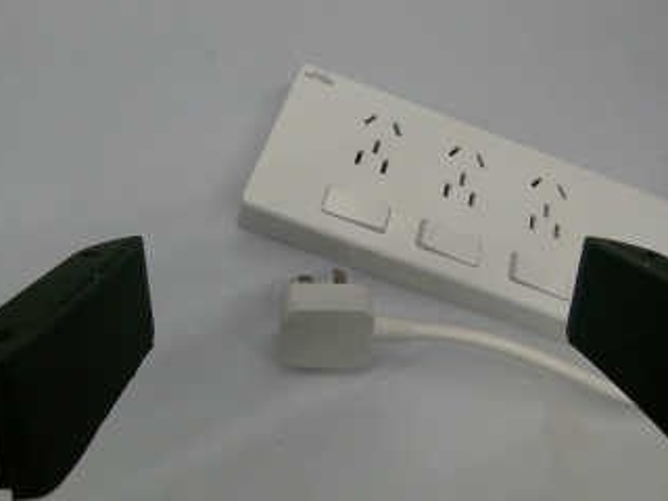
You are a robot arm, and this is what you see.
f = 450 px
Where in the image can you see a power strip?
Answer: [462, 209]
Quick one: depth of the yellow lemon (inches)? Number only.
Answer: no yellow lemon in this image
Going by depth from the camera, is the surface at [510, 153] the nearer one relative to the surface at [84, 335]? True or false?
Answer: false
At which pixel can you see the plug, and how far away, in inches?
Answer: [326, 326], 6.8 inches
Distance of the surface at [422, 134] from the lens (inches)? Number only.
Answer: 8.8
